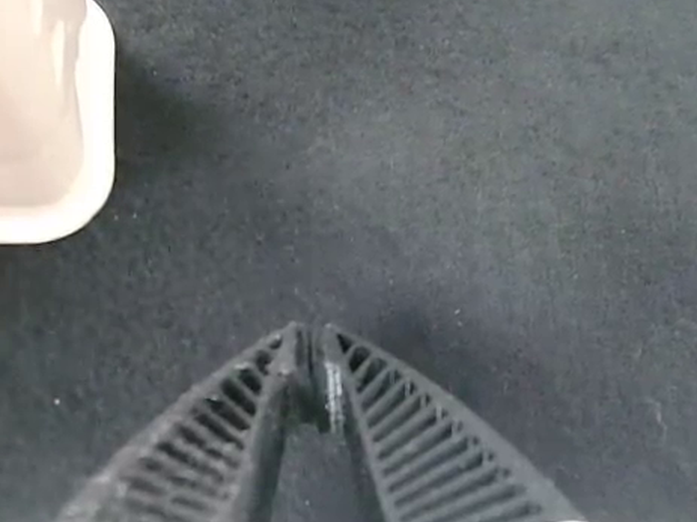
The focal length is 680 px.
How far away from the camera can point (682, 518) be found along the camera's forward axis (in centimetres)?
16.6

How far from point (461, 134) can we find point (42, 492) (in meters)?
0.13

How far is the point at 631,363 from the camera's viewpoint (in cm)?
17.6

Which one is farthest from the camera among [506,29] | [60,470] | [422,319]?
[506,29]

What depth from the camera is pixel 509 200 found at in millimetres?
184

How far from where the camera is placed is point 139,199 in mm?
168

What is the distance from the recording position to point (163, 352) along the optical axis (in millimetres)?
158

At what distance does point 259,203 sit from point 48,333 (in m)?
0.06

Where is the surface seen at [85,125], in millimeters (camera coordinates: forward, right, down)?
(161, -61, -32)

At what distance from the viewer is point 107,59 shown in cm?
17.6

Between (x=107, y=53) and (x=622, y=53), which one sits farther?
(x=622, y=53)

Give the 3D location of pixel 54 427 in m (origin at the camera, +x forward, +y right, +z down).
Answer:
(0.149, -0.063, 0.036)

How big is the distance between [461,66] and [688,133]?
0.07 metres

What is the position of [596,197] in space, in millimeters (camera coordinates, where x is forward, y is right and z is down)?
(189, 69, -18)

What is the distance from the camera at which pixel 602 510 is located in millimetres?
163

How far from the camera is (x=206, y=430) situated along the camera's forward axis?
104 millimetres

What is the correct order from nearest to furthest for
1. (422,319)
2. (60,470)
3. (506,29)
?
1. (60,470)
2. (422,319)
3. (506,29)

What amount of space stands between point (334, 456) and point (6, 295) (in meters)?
0.08

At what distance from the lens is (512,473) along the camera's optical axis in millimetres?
94

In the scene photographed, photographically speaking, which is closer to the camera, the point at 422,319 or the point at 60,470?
the point at 60,470

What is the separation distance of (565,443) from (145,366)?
0.10m

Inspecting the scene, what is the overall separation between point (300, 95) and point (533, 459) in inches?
4.34

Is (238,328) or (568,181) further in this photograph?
(568,181)
